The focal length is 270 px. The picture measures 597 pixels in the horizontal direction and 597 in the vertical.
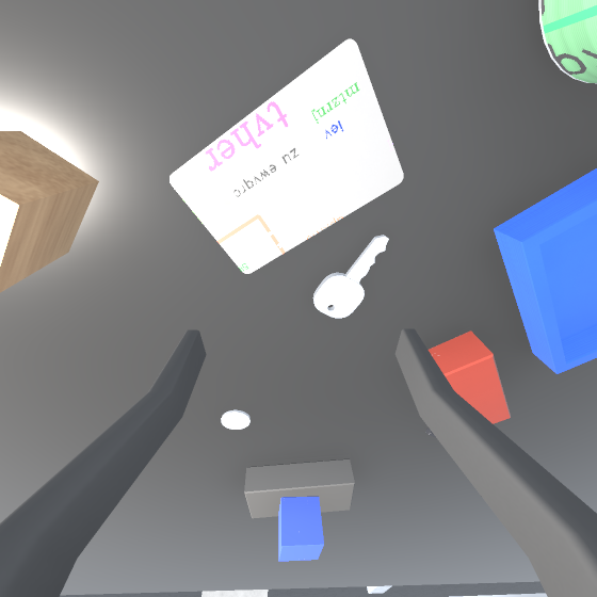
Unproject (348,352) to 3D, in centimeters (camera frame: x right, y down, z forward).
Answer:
(3.1, 3.4, 17.2)

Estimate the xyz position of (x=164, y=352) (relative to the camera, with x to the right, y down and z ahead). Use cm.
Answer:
(-8.0, 3.2, 16.2)

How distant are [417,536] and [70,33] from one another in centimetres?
52.6

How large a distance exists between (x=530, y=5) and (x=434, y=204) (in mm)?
67

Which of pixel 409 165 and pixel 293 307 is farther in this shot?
pixel 293 307

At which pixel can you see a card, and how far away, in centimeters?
(293, 163), 11.2 centimeters

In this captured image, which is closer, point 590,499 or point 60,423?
point 60,423

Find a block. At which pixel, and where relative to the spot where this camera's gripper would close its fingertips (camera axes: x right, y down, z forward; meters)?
[37,206], offset (-0.082, -0.044, -0.006)

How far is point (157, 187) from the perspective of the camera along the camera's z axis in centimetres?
11.4

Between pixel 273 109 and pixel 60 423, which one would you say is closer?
pixel 273 109

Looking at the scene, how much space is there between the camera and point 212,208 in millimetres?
120

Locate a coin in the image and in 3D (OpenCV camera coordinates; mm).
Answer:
(236, 419), at (-45, 88, 197)

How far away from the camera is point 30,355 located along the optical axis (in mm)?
157

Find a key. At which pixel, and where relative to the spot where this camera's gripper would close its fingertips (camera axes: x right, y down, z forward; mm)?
(348, 284), offset (25, -22, 50)

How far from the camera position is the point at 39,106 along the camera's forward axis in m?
0.10

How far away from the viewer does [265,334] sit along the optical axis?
16.0 cm

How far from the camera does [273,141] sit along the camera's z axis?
108mm

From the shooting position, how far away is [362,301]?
5.97 inches

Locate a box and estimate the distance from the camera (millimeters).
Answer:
(299, 483), 223 millimeters

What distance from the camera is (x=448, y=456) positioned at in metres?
0.25

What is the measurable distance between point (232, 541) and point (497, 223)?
0.41m

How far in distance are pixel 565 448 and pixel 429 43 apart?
0.34 meters
